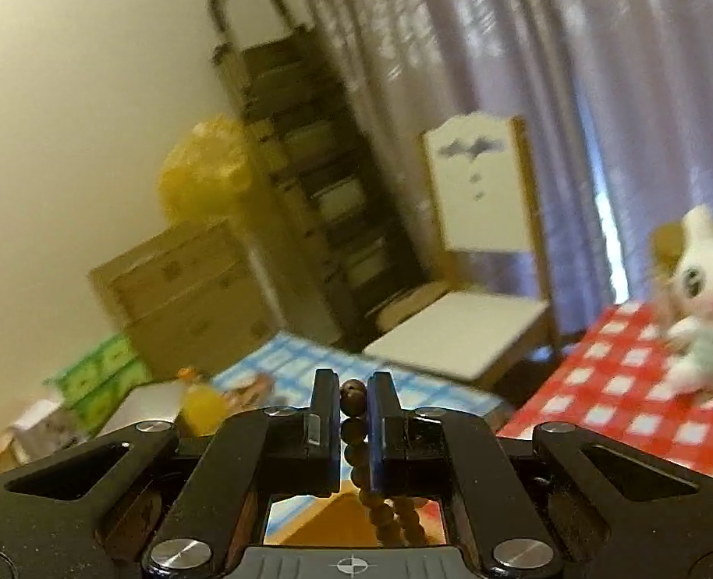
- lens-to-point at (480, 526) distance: 6 cm.
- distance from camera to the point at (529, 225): 153 cm.
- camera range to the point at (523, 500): 7 cm.
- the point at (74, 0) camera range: 173 cm.
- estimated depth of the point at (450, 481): 8 cm.
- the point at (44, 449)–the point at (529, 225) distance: 140 cm.
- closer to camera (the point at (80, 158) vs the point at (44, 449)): The point at (44, 449).
